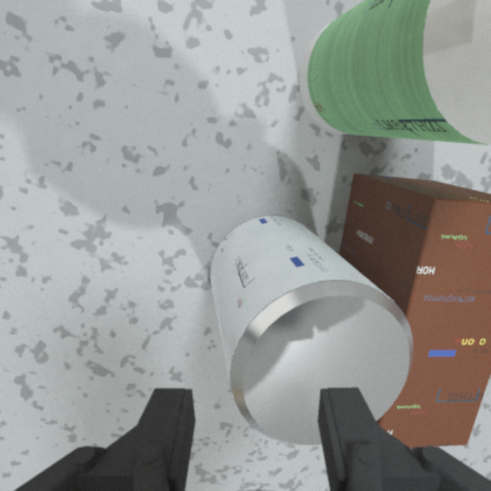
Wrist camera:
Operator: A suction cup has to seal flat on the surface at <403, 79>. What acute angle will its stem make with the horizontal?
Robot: 0 degrees
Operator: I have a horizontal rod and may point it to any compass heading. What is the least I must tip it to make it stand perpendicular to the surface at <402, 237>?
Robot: 0 degrees
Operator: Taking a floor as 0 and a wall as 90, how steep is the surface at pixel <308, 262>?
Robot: 90 degrees
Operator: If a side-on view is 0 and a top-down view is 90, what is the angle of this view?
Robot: 70 degrees
